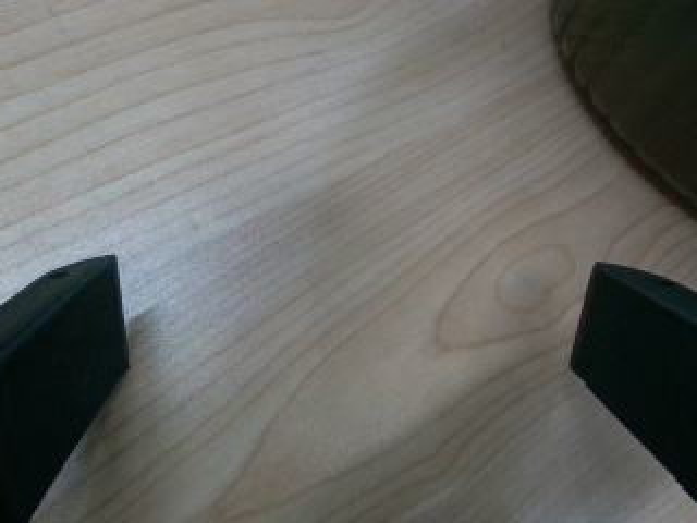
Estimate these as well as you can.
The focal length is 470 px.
camera range to the spot at column 404, row 502 - 9.3 centimetres
front-most of the spot at column 175, row 188, the spot at column 543, row 171 - the spot at column 175, row 188
lens-to-spot at column 647, row 484 distance - 10.4 centimetres
est. distance the spot at column 543, row 171 to the spot at column 175, row 188 - 9.8 centimetres
